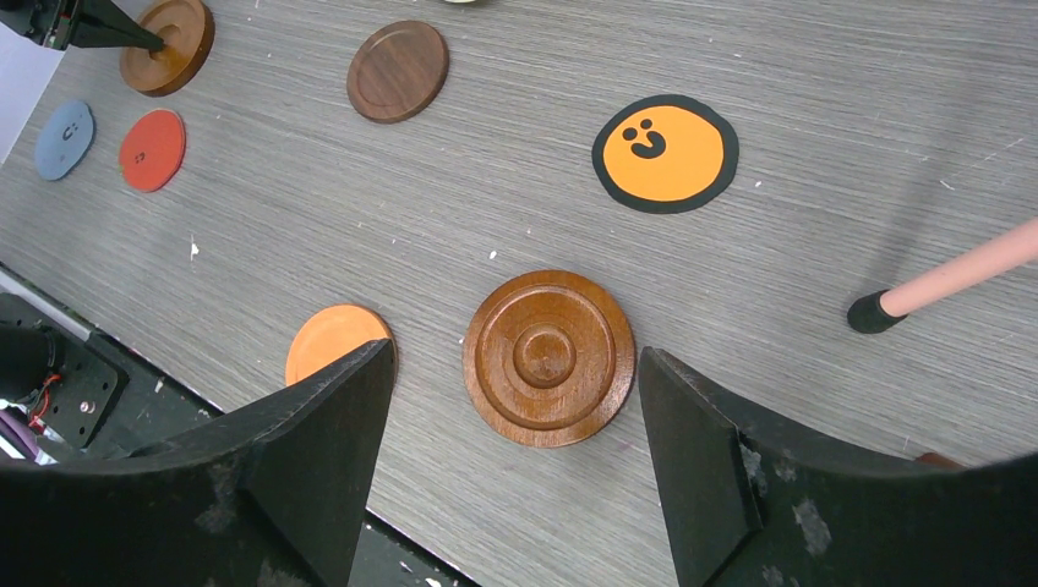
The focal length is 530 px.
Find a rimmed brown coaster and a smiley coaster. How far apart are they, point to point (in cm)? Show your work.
Rimmed brown coaster: at (550, 339), depth ≈ 33.0 cm
Smiley coaster: at (665, 152), depth ≈ 33.8 cm
Gap in the image plane ≈ 14.0 cm
Depth gap = 33.8 − 33.0 = 0.8 cm
Straight-line distance = √(gap in the image plane² + depth gap²) = √(14.0² + 0.8²) = 14.0 cm
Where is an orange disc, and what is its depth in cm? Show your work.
Pixel: (153, 147)
Opposite edges: (125, 178), (181, 122)
Size in the image = √((181 − 125)² + (178 − 122)²) = 79 px
Actual size ≈ 7.7 cm
Depth = focal length × actual size ÷ size in the image = 530 × 7.7 ÷ 79 = 51.7 cm
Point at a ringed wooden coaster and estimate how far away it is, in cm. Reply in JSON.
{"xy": [163, 66], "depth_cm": 50.5}
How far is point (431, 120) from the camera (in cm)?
40.3
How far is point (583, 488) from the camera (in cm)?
31.1
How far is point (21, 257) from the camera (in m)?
0.52
